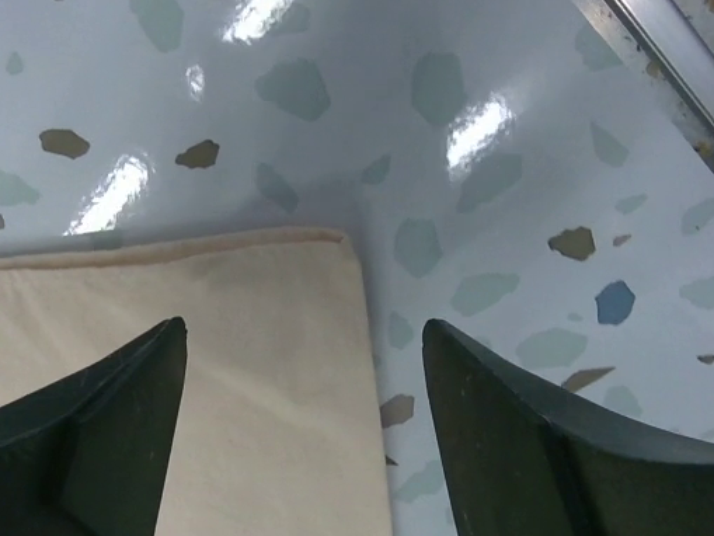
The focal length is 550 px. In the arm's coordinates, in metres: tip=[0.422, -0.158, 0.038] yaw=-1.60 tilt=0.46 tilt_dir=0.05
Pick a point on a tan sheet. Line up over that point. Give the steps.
Tan sheet: at (277, 493)
Going straight down, the gripper lands at: (307, 289)
Error right in the image ≈ -0.012 m
Error up in the image ≈ -0.092 m
Image right, in the arm's axes = (cos(yaw), sin(yaw)) = (cos(-1.60), sin(-1.60)) = (-0.029, -1.000)
Image up, in the arm's axes = (-sin(yaw), cos(yaw)) = (1.000, -0.029)
Move = error right · image right + error up · image up = -0.012 · (-0.029, -1.000) + (-0.092) · (1.000, -0.029) = (-0.092, 0.015) m
New position = tip + move = (0.422, -0.158) + (-0.092, 0.015) = (0.330, -0.143) m
Length of the move = √((-0.092)² + 0.015²) = 0.093 m
Lined up to begin with (within 0.02 m)? 0.093 ≥ 0.02, so no
